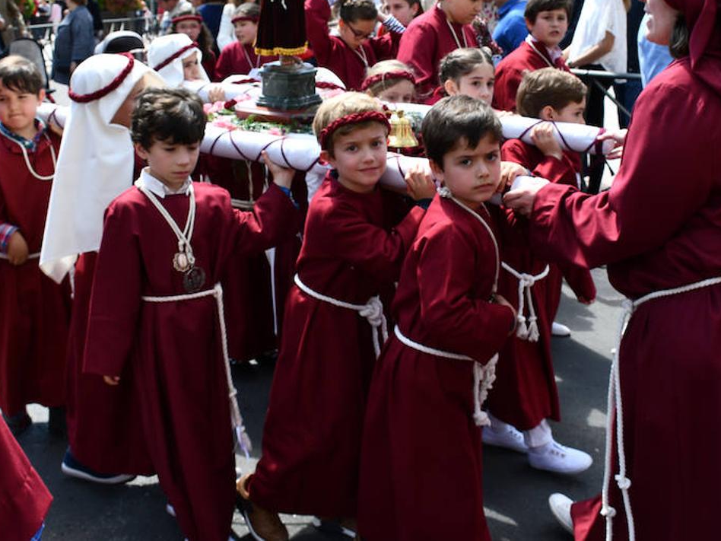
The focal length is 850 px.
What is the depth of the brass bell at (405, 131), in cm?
334.8
